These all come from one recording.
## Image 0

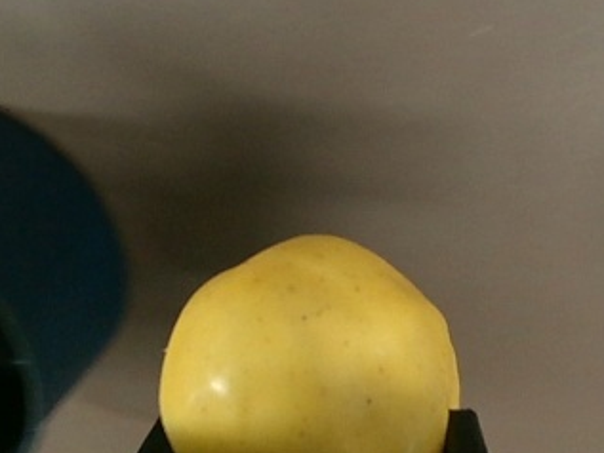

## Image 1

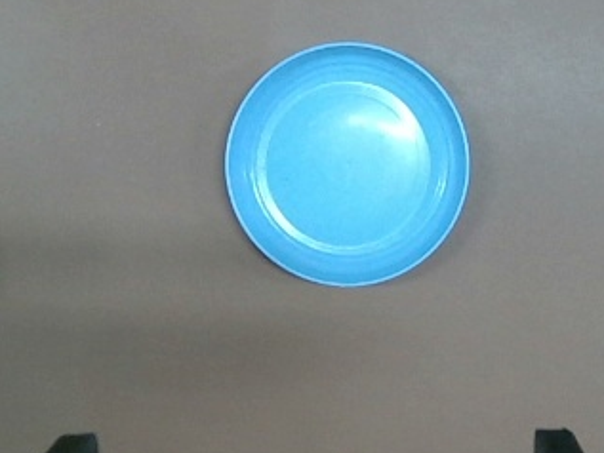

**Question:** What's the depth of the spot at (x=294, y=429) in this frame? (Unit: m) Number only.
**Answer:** 0.647

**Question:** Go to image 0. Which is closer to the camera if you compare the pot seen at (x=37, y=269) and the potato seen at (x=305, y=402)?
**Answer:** potato

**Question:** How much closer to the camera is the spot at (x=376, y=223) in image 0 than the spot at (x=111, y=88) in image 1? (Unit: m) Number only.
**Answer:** 0.314

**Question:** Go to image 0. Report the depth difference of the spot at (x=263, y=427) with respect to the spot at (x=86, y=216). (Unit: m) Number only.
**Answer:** -0.205

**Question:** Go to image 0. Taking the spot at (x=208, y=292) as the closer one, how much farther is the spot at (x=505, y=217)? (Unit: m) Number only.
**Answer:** 0.152

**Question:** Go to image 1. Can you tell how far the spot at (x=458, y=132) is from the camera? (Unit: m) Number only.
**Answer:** 0.585

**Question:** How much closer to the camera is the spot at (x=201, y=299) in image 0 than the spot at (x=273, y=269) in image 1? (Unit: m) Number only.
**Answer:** 0.489

